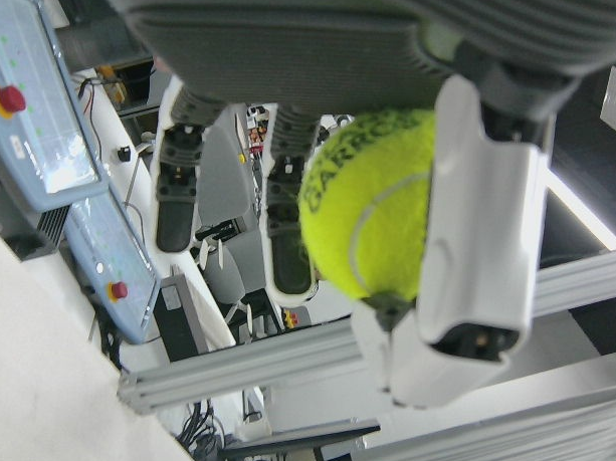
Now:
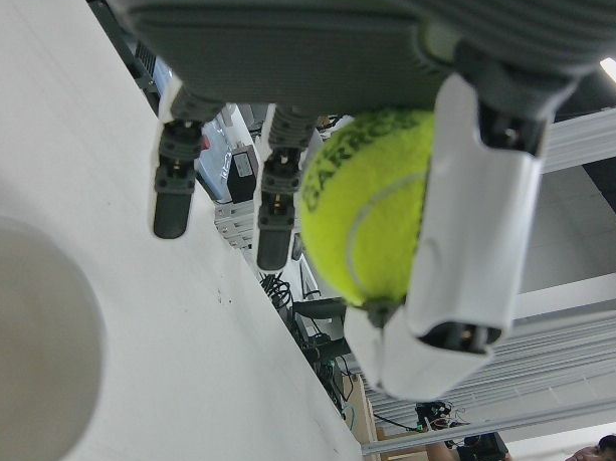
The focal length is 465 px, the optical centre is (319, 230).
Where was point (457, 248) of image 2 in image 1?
moved
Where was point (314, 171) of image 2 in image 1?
moved
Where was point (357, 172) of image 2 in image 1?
moved
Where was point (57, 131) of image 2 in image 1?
out of view
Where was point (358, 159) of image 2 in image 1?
moved
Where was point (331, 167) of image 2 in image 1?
moved
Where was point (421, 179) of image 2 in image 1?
moved
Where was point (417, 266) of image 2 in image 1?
moved
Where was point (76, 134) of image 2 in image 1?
out of view
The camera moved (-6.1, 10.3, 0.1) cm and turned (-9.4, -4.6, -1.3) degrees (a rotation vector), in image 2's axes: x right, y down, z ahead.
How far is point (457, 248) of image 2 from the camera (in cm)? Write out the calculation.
Same point in image 1: it moved, so can't triangulate
Estimated depth ≈ 7.7 cm
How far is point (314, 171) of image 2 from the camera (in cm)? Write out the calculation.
Same point in image 1: it moved, so can't triangulate
Estimated depth ≈ 11.4 cm
